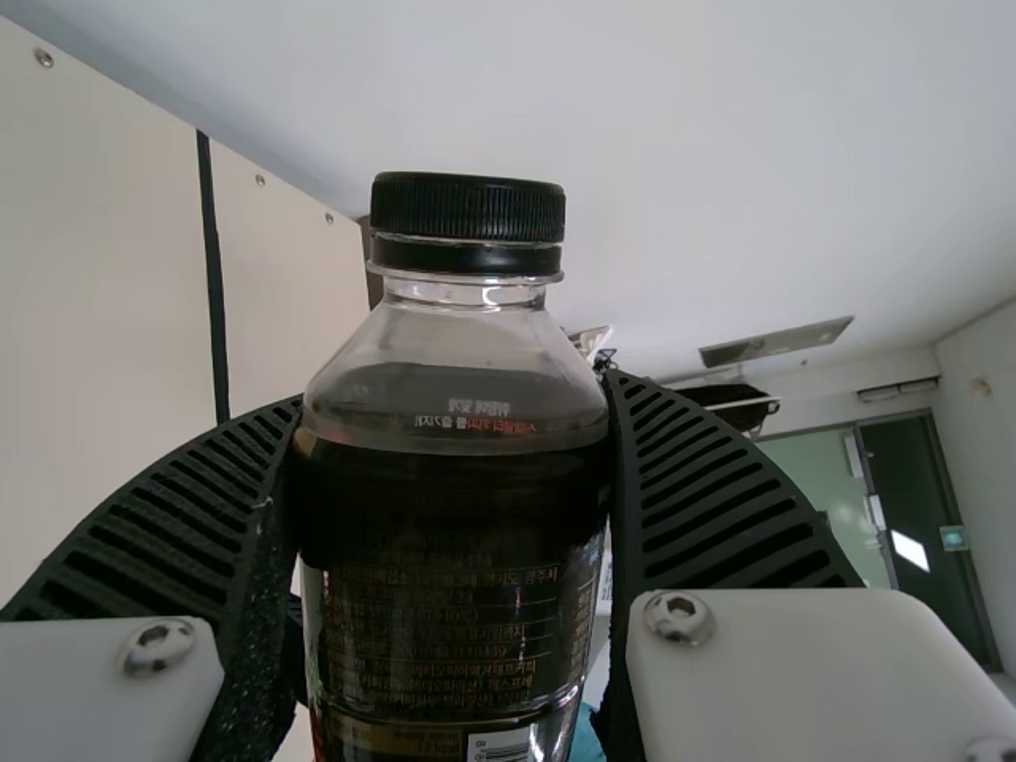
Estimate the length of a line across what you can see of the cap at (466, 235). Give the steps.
Actual span ≈ 1.6 cm
Edge pixels: (464, 274), (470, 177)
Apparent span = √((470 − 464)² + (274 − 177)²) = 97 px
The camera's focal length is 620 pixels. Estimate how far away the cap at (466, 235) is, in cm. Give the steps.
Depth = focal length × actual span / apparent span = 620 × 1.6 / 97 = 10.2 cm
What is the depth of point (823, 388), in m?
2.934
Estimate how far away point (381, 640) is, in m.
0.102
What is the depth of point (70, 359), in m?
0.482
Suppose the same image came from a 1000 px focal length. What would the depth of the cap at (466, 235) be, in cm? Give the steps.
Depth = focal length × actual span / apparent span = 1000 × 1.6 / 97 = 16.5 cm
